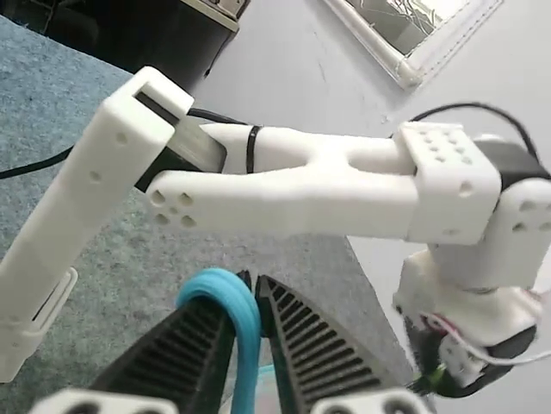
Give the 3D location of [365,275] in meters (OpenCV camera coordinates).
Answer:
(0.137, 0.115, 0.654)

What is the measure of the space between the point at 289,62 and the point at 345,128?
0.28 m

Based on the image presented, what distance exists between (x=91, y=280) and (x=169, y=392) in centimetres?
31.5

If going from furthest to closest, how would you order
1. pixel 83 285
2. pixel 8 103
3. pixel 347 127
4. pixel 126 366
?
1. pixel 347 127
2. pixel 8 103
3. pixel 83 285
4. pixel 126 366

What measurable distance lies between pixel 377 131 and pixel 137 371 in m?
0.68

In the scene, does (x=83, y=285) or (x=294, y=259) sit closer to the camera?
(x=83, y=285)

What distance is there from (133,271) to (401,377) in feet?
1.26

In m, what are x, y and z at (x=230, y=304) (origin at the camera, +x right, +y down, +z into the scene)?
(-0.015, 0.027, 0.107)

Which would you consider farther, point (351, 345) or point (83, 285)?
point (83, 285)

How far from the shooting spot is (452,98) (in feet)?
2.02

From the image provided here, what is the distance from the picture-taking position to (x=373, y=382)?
0.266ft

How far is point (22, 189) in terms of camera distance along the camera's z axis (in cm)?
37.0

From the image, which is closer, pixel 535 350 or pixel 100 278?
pixel 100 278

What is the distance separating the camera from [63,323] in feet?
1.04

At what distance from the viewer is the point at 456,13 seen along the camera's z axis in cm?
23.1

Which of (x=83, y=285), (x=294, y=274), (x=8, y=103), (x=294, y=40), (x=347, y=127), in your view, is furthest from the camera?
(x=294, y=40)

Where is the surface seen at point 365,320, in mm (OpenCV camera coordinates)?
(119, 166, 571)

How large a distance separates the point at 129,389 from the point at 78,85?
539mm

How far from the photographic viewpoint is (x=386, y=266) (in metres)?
0.64

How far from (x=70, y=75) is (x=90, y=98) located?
0.04m

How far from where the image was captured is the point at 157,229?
0.44 metres

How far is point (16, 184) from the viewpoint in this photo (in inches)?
14.53

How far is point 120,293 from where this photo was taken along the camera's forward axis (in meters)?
0.36
